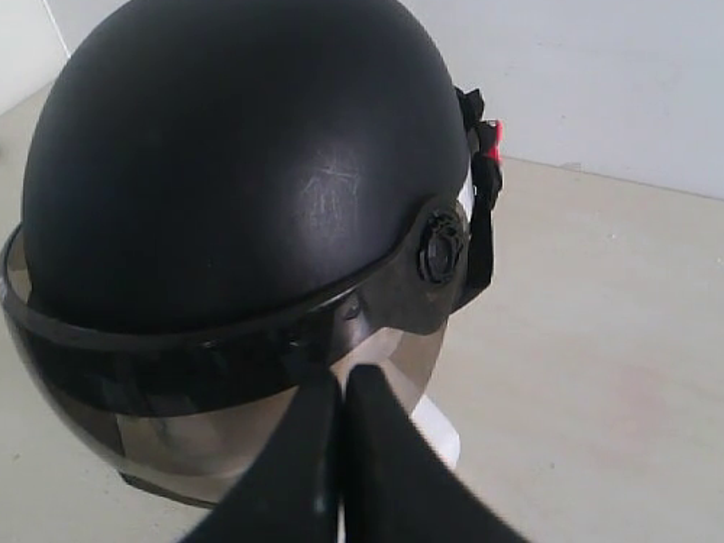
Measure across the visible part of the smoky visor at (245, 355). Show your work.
Physical span ≈ 18.4 cm
Endpoints: (29, 371), (441, 342)
Span in pixels = √((441 − 29)² + (371 − 342)²) = 413 px
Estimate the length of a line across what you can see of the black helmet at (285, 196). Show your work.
Physical span ≈ 26.9 cm
Endpoints: (10, 326), (481, 104)
Span in pixels = √((481 − 10)² + (326 − 104)²) = 521 px
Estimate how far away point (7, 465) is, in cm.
62.7
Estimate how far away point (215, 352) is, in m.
0.27
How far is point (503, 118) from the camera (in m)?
0.83
